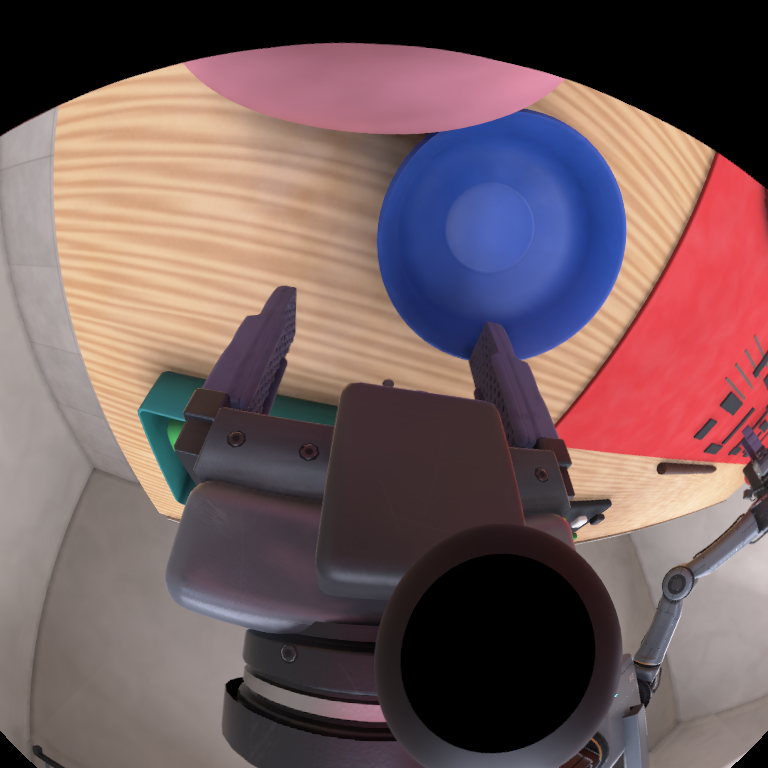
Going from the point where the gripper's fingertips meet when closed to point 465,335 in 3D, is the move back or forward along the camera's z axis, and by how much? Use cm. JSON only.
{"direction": "forward", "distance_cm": 2.6}

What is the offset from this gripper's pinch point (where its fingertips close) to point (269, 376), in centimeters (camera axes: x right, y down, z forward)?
(-4.8, 2.7, -3.8)

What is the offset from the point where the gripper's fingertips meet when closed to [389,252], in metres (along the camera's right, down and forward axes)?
(0.000, -0.032, -0.017)

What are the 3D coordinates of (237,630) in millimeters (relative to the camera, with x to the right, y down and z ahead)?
(-946, 1592, 1412)

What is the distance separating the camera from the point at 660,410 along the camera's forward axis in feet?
0.967

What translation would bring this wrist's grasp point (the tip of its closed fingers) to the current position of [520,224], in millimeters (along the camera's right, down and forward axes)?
(81, -68, 6)

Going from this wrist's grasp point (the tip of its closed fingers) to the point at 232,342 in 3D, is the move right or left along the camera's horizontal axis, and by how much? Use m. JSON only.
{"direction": "left", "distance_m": 0.058}

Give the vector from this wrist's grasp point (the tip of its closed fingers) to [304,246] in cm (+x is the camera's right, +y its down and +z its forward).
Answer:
(-5.1, -5.5, 1.9)

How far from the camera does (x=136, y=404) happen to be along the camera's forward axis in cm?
25.5

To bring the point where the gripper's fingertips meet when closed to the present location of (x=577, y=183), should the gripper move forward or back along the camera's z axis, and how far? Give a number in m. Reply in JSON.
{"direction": "back", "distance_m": 0.030}

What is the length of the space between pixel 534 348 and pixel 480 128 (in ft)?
0.419

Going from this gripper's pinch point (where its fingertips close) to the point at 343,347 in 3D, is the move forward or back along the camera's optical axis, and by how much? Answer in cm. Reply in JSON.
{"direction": "forward", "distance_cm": 7.1}

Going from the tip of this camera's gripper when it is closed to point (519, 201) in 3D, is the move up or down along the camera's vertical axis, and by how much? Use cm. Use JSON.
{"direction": "up", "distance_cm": 7.9}

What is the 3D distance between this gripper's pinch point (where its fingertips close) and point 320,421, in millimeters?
118

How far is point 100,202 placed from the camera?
0.418 feet

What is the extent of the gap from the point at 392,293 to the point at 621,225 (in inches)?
5.26

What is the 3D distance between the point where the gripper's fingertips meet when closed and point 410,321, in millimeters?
11

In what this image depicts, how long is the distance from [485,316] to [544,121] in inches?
4.89

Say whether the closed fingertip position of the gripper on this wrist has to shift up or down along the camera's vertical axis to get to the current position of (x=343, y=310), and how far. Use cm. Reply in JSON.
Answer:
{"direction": "up", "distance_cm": 2.0}

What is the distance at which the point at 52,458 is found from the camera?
4.004 ft
